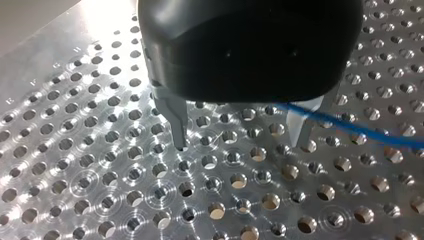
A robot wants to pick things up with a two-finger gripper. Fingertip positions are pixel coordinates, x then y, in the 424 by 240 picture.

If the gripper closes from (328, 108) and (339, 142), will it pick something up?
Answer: Yes

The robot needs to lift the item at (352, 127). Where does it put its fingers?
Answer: [[333, 106], [341, 146]]

